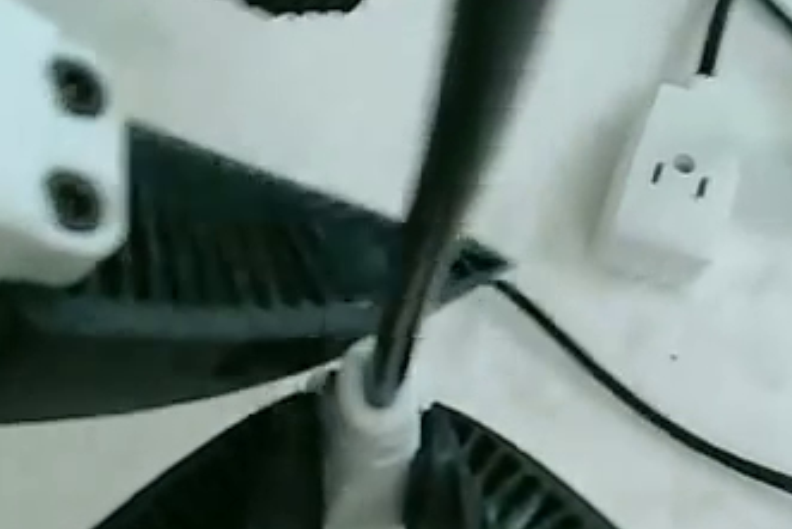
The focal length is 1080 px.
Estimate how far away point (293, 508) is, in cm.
12.0
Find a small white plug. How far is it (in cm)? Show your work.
Position in the image: (367, 511)
Edges: (325, 452), (411, 457)
Size in the image = √((411 - 325)² + (457 - 452)²) = 86 px
Physical size ≈ 1.0 cm
Depth = focal length × physical size / size in the image = 1080 × 1.0 / 86 = 12.6 cm
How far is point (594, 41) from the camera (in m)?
0.32
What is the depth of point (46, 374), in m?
0.09
